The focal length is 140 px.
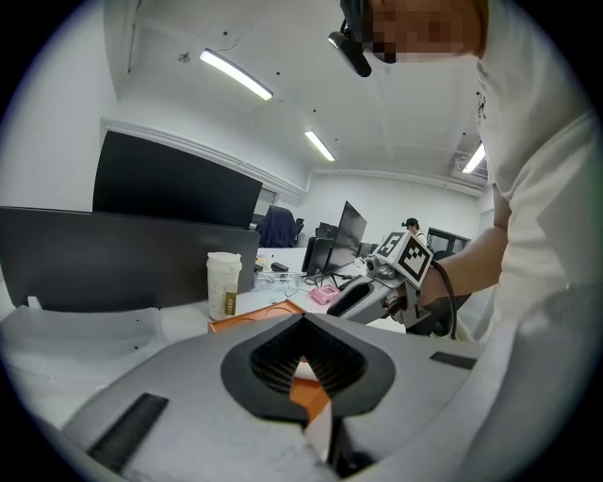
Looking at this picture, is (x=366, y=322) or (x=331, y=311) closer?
(x=366, y=322)

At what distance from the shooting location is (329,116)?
2.444 metres

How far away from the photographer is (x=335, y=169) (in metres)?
3.986

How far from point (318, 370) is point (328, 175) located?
485.1 cm

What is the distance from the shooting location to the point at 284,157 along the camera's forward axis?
149.02 inches

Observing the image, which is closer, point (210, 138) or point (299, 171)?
point (210, 138)

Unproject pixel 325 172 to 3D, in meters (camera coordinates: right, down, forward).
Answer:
(0.765, -2.198, 4.220)

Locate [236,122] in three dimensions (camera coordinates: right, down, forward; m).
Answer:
(-1.491, -2.722, 2.511)

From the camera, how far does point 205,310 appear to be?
0.370 metres

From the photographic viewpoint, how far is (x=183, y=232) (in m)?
0.312

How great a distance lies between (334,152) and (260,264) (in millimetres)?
4335

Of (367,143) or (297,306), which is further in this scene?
(367,143)

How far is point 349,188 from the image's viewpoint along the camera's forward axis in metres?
3.941

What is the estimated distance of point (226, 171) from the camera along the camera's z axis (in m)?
0.486

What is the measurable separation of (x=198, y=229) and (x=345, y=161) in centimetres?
467.4

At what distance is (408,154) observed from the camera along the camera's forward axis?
2.781 meters

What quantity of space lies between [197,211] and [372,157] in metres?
4.550

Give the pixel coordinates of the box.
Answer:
[312,394]
